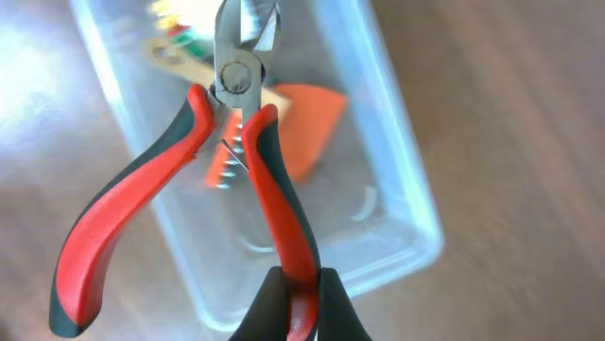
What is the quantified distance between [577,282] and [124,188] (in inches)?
17.00

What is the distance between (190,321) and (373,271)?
205 millimetres

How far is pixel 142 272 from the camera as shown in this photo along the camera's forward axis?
0.327 m

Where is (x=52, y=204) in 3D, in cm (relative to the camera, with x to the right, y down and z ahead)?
(-26.4, 3.7, 32.4)

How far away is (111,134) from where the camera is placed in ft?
1.047

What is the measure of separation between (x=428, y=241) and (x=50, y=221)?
15.87 inches

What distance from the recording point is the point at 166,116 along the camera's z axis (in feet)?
1.040

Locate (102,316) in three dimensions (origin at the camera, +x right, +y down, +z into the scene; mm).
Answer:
(-214, 160, 330)

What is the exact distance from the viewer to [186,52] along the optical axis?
30.1 centimetres

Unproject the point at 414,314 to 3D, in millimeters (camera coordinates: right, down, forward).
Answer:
(123, 156, 326)

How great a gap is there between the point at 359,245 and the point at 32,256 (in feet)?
1.153

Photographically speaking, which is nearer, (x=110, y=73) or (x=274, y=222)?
(x=274, y=222)

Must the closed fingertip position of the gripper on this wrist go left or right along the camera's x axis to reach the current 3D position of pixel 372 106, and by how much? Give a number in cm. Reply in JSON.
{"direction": "right", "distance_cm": 7.5}

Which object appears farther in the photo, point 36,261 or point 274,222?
point 36,261

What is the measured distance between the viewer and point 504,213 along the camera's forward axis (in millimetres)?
318

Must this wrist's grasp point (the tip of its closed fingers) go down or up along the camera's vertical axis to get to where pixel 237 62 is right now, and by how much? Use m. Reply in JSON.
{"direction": "up", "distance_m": 0.068}

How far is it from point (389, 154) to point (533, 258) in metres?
0.189

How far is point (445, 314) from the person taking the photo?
0.326 metres

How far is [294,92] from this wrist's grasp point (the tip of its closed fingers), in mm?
240

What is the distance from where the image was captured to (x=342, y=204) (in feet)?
1.050

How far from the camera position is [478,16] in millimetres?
307

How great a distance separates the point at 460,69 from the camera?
0.310 m

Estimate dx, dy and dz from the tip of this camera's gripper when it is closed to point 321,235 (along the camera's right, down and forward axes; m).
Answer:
(0.023, 0.034, 0.228)

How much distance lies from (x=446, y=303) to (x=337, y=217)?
0.491 feet

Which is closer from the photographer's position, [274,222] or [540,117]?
[274,222]
